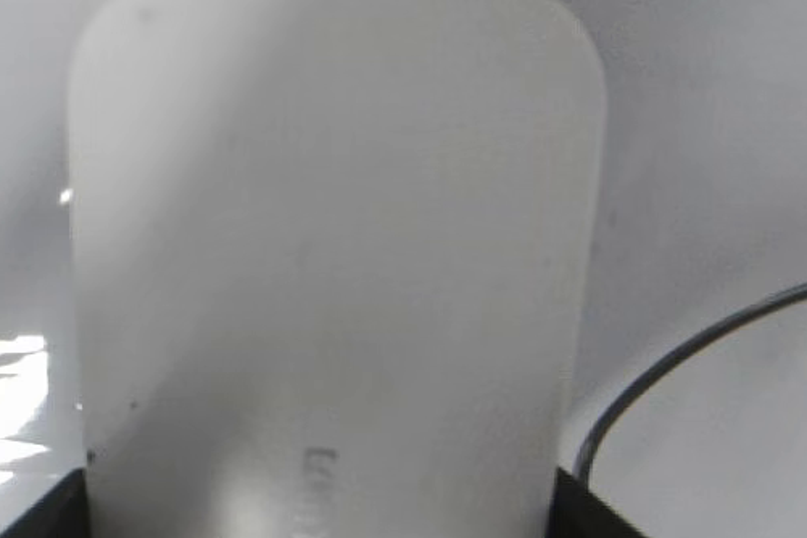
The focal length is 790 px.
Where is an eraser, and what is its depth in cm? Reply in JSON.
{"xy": [331, 285], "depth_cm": 9.2}
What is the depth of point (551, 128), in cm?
8.8
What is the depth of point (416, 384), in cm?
9.5
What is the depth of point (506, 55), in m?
0.086
